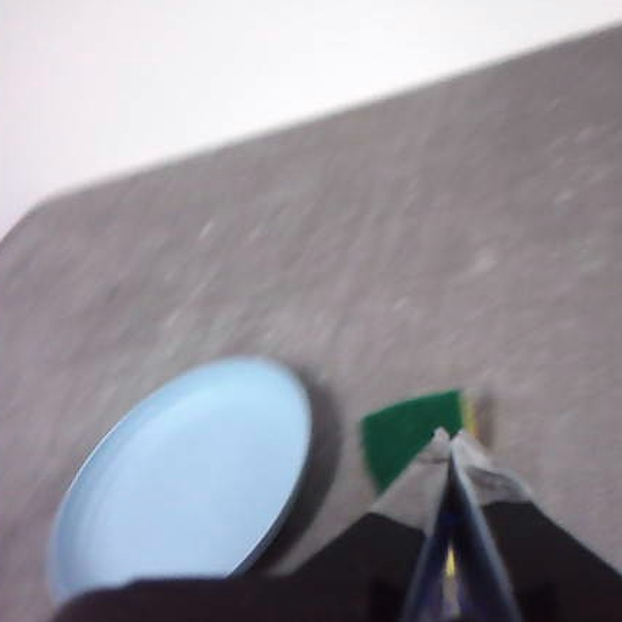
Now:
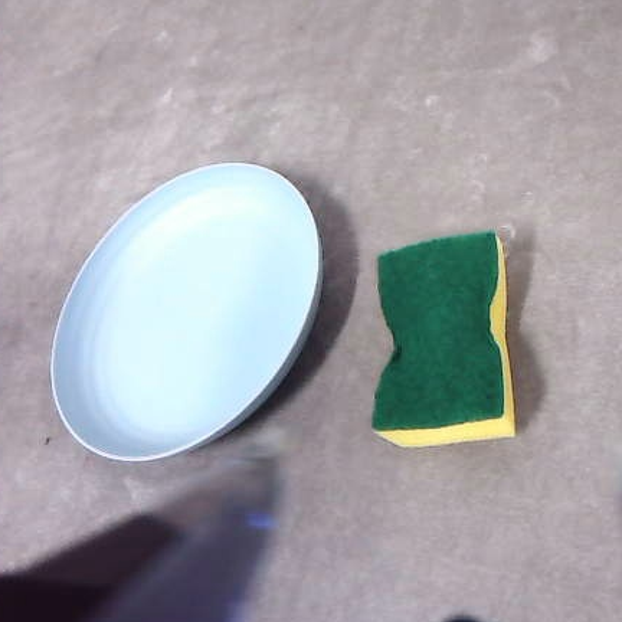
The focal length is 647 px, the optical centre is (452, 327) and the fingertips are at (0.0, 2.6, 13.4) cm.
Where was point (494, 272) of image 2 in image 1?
[462, 419]
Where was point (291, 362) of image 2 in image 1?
[283, 520]
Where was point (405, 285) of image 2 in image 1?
[384, 441]
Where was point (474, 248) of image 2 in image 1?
[443, 403]
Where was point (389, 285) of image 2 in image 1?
[370, 443]
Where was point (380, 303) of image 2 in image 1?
[363, 460]
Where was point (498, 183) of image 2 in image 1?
[460, 359]
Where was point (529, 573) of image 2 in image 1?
out of view
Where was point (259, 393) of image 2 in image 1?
[252, 550]
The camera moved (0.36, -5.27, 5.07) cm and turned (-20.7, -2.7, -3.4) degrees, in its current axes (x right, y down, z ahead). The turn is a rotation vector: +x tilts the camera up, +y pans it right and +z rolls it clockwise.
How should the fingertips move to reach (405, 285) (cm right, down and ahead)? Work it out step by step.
In image 1: (384, 441)
Lens distortion: small
With the camera's turn undone = (384, 441) rotated by (20.7, 2.7, 3.4) degrees = (415, 201)
Disparity in y = 201 − 285 = -84 px
Pixels from centre = 201 − 327 = -126 px
Depth = (focal length × move down − pixels from centre × move ahead) / disparity = (647 × (-5.27) − (-126) × 5.07) / (-84) = (-3409.69 − (-638.82)) / (-84) = -2770.87 / (-84) = 33.0 cm
Right of the camera = (x − centre x) × depth / focal length = (405 − 452) × 33.0 / 647 = -2.4 cm
Down from the camera = (y − centre y) × depth / focal length = (285 − 327) × 33.0 / 647 = -2.1 cm
From the fingertips = (right, down, depth) − fingertips = (-2.4, -2.1, 33.0) − (0.0, 2.6, 13.4) = (-2.4, -4.7, 19.6) cm
Between the fingers? no
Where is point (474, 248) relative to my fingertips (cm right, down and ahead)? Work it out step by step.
In image 1: (443, 403)
Lens distortion: small
With the camera's turn undone = (443, 403) rotated by (20.7, 2.7, 3.4) degrees = (476, 166)
Disparity in y = 166 − 248 = -82 px
Pixels from centre = 166 − 327 = -161 px
Depth = (focal length × move down − pixels from centre × move ahead) / disparity = (647 × (-5.27) − (-161) × 5.07) / (-82) = (-3409.69 − (-816.27)) / (-82) = -2593.42 / (-82) = 31.6 cm
Right of the camera = (x − centre x) × depth / focal length = (474 − 452) × 31.6 / 647 = 1.1 cm
Down from the camera = (y − centre y) × depth / focal length = (248 − 327) × 31.6 / 647 = -3.9 cm
From the fingertips = (right, down, depth) − fingertips = (1.1, -3.9, 31.6) − (0.0, 2.6, 13.4) = (1.1, -6.5, 18.2) cm
Between the fingers? no
